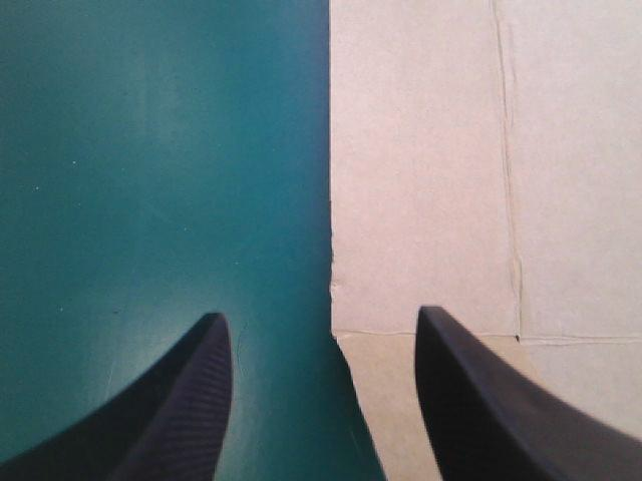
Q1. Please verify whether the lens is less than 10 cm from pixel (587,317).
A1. no

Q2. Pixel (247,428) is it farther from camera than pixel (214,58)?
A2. no

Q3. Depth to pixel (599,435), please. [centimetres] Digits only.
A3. 6.7

